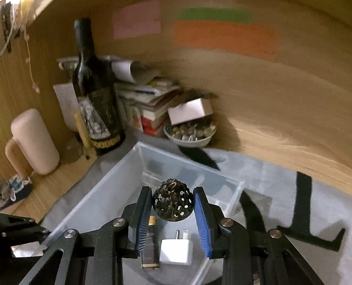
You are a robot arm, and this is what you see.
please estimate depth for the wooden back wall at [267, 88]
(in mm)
Roughly 269 mm.
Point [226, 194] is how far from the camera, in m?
About 0.204 m.
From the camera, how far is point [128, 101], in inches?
11.5 in or so.
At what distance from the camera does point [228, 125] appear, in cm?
That's 35.7 cm.
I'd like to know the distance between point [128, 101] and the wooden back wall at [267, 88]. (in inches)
Just about 10.7 in.
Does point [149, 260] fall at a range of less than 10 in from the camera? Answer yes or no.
yes
